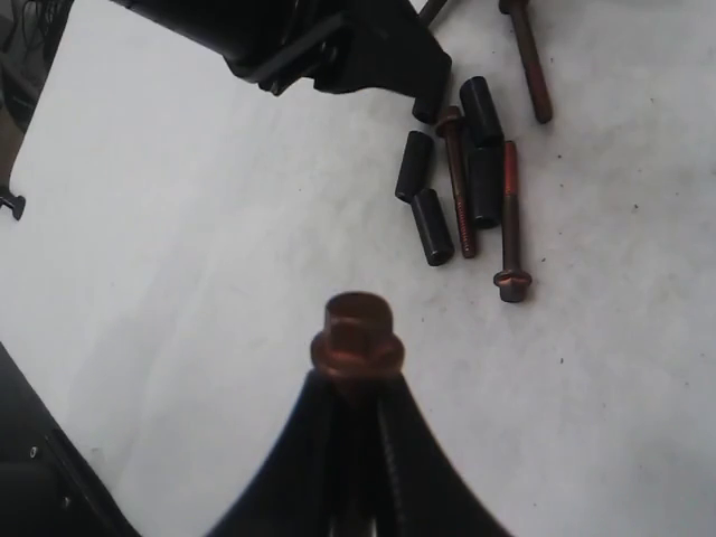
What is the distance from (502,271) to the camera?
0.27m

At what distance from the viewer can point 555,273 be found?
0.27m

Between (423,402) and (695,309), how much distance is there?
132 millimetres

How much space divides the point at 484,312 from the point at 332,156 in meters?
0.15

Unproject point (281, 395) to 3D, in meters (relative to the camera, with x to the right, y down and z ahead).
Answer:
(-0.051, 0.093, 0.350)

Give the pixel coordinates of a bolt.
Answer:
(358,329)

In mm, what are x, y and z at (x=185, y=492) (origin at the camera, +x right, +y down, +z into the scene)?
(-119, 165, 379)

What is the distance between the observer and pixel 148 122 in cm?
50.3

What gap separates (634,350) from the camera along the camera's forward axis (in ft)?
0.80

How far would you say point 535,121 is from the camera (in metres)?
0.29

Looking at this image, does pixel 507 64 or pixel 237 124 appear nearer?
pixel 507 64

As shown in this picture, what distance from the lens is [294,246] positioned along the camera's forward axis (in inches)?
14.34

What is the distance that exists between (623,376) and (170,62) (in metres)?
0.44

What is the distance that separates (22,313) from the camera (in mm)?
560

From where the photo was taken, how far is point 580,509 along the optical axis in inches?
9.66

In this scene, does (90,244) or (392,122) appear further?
(90,244)

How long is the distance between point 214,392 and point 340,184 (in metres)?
0.17

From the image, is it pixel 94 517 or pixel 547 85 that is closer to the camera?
pixel 547 85
